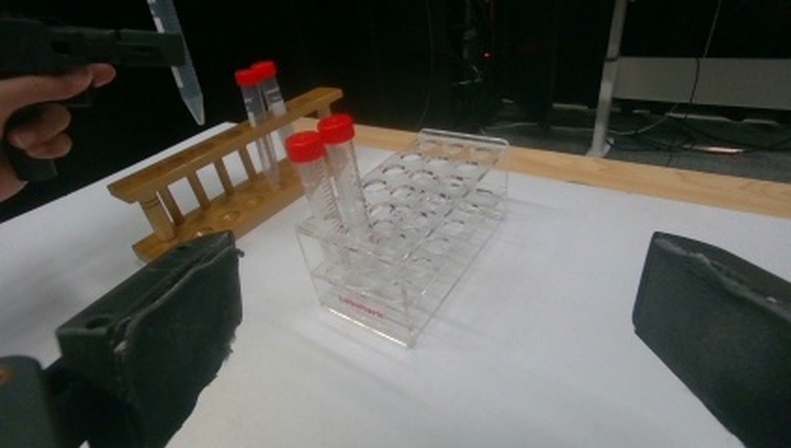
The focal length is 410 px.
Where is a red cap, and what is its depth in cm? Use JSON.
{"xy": [306, 150], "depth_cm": 21.9}
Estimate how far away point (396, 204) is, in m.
0.266
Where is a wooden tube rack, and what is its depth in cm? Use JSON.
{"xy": [249, 200], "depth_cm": 41.0}
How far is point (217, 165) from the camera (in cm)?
40.0
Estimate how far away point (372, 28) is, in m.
1.518
